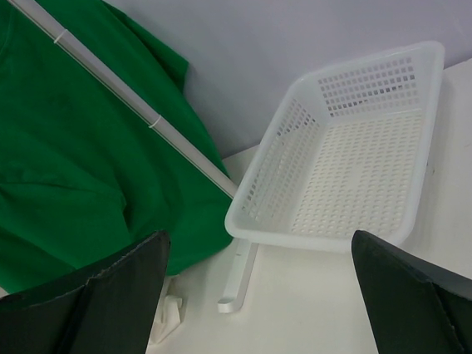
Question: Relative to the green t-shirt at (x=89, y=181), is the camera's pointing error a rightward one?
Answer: Yes

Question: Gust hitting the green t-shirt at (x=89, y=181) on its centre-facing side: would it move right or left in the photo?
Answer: Left

